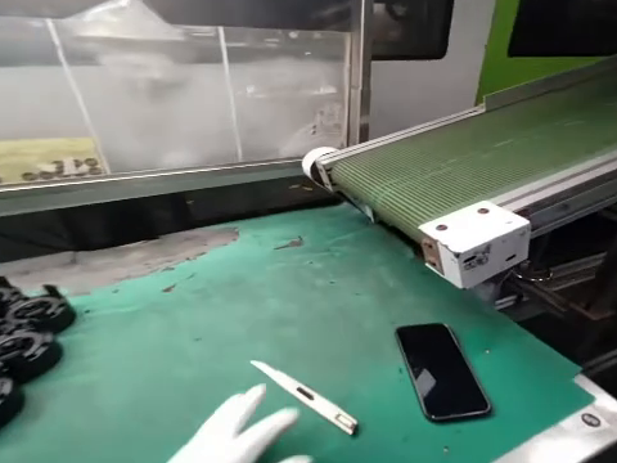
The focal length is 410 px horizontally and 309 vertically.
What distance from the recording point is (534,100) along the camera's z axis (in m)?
0.68

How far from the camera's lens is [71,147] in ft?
2.27

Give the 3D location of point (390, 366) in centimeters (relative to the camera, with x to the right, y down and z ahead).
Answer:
(10.6, 22.4, 51.4)

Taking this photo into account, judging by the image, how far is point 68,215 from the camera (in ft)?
3.46

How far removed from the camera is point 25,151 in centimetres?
67.9

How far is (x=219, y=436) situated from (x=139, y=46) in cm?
65.0

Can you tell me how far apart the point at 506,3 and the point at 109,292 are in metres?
1.06

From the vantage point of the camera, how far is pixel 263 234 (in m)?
0.84

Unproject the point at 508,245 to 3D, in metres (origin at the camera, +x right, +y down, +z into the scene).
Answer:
(0.222, 0.021, 0.426)

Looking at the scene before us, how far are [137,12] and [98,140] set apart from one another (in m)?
0.25

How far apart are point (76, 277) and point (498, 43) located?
1051mm

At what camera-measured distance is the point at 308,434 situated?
0.44m

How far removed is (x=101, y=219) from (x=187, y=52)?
0.63 meters

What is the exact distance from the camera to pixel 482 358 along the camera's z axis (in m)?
0.51

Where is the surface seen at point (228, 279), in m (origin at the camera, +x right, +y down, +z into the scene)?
(-0.126, 0.104, 0.707)

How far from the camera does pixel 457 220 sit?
448 mm

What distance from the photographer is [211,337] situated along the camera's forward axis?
58.1 cm
